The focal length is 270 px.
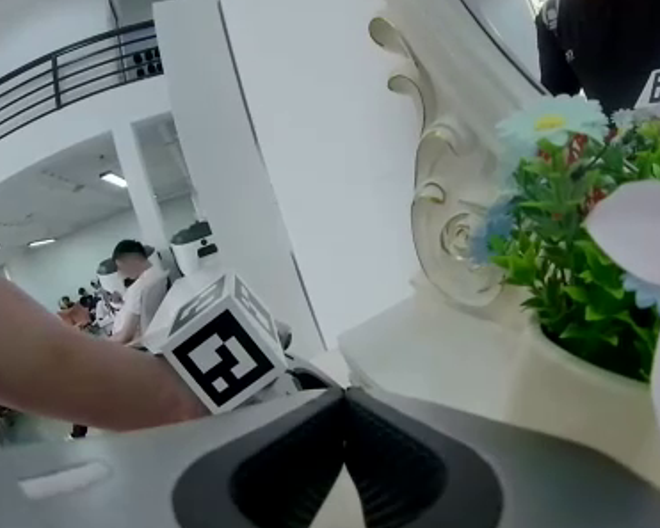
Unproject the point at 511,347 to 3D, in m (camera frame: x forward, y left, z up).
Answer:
(0.206, -0.161, -0.076)

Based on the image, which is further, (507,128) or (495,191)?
(495,191)

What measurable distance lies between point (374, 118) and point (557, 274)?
0.307 meters

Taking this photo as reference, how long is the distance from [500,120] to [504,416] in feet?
0.682

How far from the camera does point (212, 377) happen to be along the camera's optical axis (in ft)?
0.554

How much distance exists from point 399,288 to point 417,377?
8.88 inches

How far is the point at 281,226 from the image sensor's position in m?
0.993

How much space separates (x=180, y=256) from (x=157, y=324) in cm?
136.1

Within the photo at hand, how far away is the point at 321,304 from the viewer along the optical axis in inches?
37.42

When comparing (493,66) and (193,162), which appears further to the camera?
(193,162)

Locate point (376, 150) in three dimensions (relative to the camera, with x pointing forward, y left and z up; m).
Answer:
(0.351, -0.064, 0.159)

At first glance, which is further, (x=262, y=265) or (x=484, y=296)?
(x=262, y=265)

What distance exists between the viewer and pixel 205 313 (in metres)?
0.169

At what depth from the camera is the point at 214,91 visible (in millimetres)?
815

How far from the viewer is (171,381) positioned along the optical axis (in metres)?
0.173

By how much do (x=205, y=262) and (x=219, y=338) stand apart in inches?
86.03

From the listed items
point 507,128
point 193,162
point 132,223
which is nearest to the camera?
point 507,128

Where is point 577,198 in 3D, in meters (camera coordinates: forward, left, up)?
(0.075, -0.091, 0.024)

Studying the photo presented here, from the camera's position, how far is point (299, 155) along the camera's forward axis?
0.613 metres

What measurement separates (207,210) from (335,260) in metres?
0.522

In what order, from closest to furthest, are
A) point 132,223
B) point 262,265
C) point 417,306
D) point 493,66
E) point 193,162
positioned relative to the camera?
point 493,66, point 417,306, point 193,162, point 262,265, point 132,223

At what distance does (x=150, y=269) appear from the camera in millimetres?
1963

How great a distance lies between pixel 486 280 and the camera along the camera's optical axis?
9.06 inches
